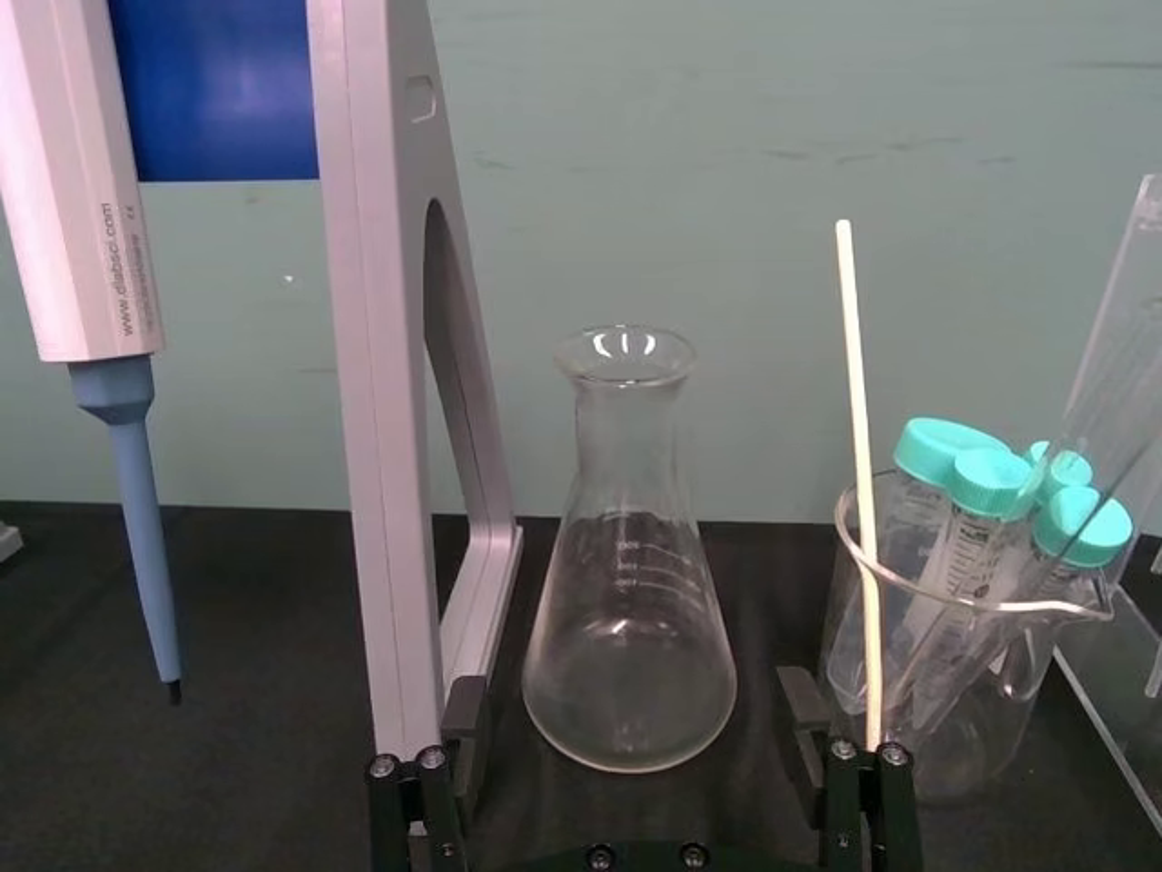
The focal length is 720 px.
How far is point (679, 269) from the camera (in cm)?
57.9
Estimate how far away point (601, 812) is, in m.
0.248
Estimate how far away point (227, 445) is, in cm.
72.6
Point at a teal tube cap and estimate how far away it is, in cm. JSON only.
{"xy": [1059, 522], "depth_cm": 19.9}
